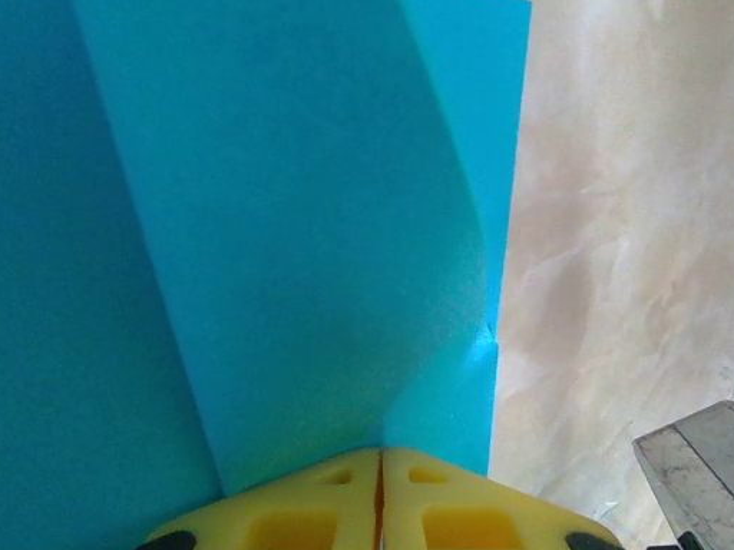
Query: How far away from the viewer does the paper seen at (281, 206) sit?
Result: 6.8 centimeters
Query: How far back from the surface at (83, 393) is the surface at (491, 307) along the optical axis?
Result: 4.4 centimeters
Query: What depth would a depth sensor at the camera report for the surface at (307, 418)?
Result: 8.1 centimeters
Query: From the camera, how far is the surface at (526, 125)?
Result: 9.5 centimeters
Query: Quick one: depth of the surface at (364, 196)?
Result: 7.6 centimeters
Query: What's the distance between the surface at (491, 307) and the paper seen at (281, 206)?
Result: 5.0 centimeters
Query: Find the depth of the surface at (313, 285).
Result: 7.4 centimeters
